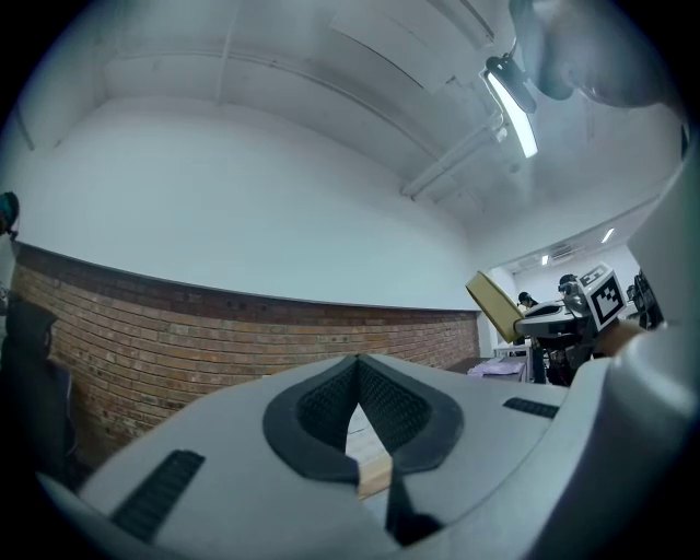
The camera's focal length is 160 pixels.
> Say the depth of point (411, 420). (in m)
0.062 m
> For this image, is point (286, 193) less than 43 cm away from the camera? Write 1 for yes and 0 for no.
0
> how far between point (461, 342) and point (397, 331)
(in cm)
134.7 cm
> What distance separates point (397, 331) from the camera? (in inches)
54.8 in
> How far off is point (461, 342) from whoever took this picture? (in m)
1.987 m
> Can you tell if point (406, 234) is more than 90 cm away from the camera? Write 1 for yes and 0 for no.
1
